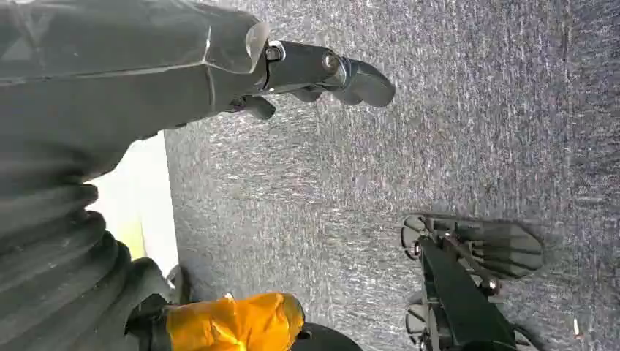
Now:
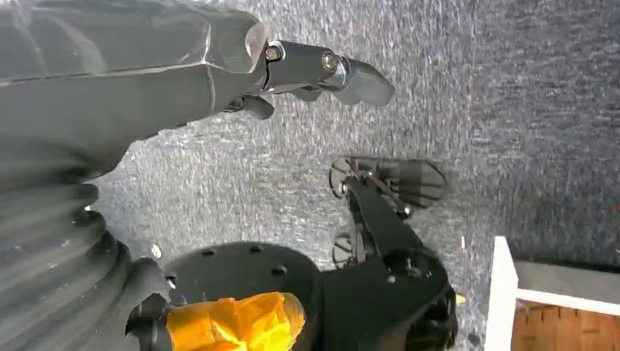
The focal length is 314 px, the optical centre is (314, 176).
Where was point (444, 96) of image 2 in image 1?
[534, 148]
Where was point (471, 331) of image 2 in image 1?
out of view
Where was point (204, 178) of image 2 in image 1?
[276, 230]
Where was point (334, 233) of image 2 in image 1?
[408, 298]
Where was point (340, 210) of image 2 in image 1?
[414, 273]
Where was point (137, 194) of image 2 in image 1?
[216, 242]
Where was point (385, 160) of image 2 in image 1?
[465, 220]
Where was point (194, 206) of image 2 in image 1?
[266, 257]
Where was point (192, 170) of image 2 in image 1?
[265, 221]
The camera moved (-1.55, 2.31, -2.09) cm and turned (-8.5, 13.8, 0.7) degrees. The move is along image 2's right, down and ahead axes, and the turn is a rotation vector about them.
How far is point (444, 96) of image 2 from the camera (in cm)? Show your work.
Match in image 1: (534, 148)
Lens distortion: small
Corrected for the turn = (534, 148) rotated by (8.5, -13.8, -0.7) degrees = (439, 104)
Parallax in y = 104 - 96 = 8 px, too small to triangulate
Estimated depth ~ 66.1 cm
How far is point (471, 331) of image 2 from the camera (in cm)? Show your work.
Match in image 1: out of view, so can't triangulate
Estimated depth ~ 75.8 cm
